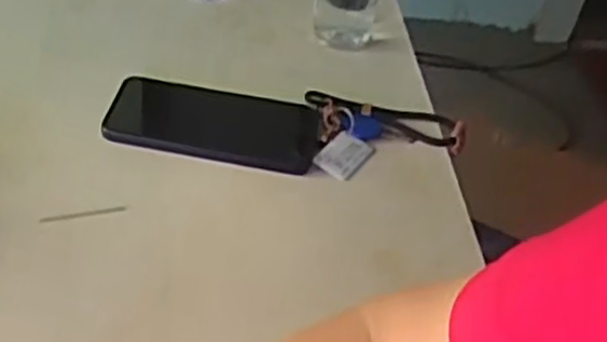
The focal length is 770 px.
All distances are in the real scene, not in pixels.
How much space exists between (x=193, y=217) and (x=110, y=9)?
0.32m

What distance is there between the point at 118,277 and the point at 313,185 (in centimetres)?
16.9

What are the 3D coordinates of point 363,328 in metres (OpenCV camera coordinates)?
(0.030, 0.080, 0.397)

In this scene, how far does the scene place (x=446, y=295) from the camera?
1.289ft

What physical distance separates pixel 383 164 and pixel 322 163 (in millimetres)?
51

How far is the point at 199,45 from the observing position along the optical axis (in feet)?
2.53

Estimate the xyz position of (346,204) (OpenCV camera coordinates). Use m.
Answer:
(0.031, 0.025, 0.586)

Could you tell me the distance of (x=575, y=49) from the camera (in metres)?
2.39

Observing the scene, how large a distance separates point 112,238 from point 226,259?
3.19 inches

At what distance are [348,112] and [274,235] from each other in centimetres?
15.6

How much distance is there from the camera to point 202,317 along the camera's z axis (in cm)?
49.5

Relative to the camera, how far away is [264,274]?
0.52 meters

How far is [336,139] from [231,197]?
0.12 metres

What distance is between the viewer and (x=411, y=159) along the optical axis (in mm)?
639

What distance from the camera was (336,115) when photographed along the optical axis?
0.65m

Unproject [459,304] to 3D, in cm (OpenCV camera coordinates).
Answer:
(7.0, 6.2, 36.4)

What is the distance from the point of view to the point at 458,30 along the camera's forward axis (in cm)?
243.6

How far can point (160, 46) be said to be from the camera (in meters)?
0.77
